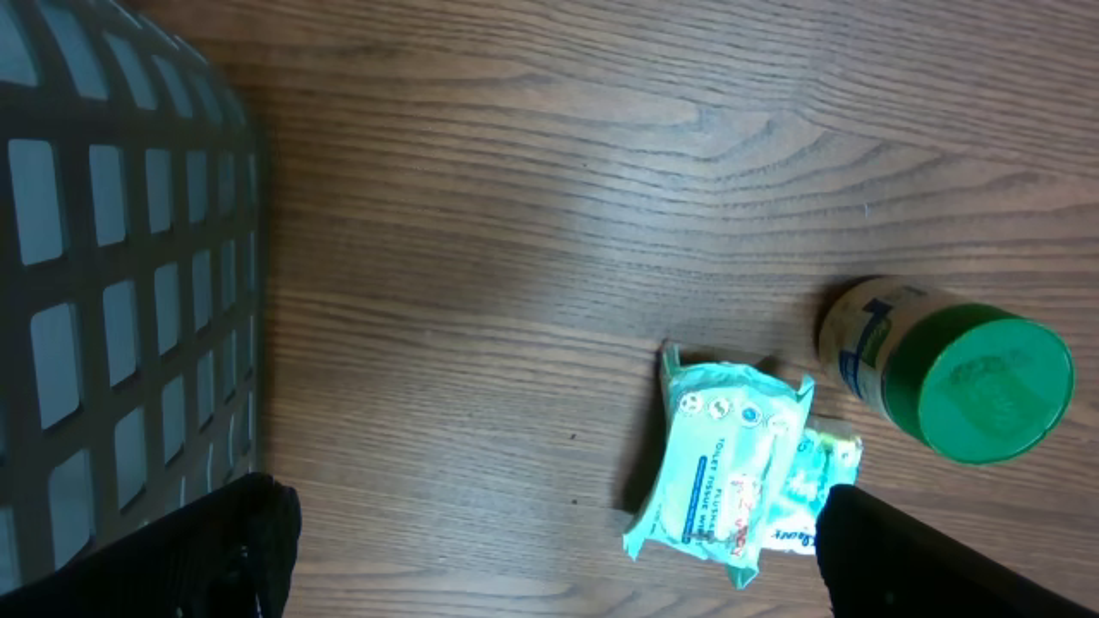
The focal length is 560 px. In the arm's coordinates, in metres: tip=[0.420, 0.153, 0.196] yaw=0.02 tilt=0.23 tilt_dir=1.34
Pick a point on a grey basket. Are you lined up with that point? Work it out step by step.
Grey basket: at (131, 155)
Spot straight below the gripper: (527, 284)
Offset right in the picture ≈ -0.102 m
Offset up in the picture ≈ 0.059 m
Picture right, in the arm's axes = (cos(yaw), sin(yaw)) = (cos(0.02), sin(0.02)) = (1.000, 0.020)
Picture up, in the arm's axes = (-sin(yaw), cos(yaw)) = (-0.020, 1.000)
Move = offset right × picture right + offset up × picture up = -0.102 × (1.000, 0.020) + 0.059 × (-0.020, 1.000) = (-0.103, 0.057) m
Target = tip + move = (0.420, 0.153) + (-0.103, 0.057) = (0.317, 0.210) m
Distance to move = √((-0.103)² + 0.057²) = 0.118 m
Lined up (within 0.02 m)? 0.118 ≥ 0.02, so no
